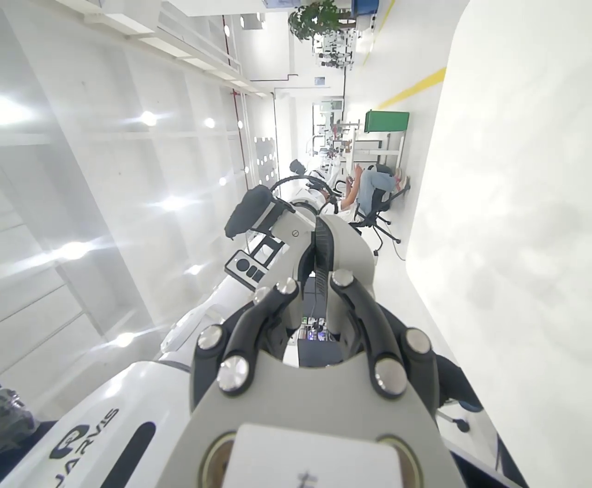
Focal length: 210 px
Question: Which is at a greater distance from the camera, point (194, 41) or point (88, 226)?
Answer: point (194, 41)

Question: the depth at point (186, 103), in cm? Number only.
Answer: 443

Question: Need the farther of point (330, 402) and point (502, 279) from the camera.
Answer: point (502, 279)

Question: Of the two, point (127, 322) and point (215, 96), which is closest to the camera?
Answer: point (127, 322)

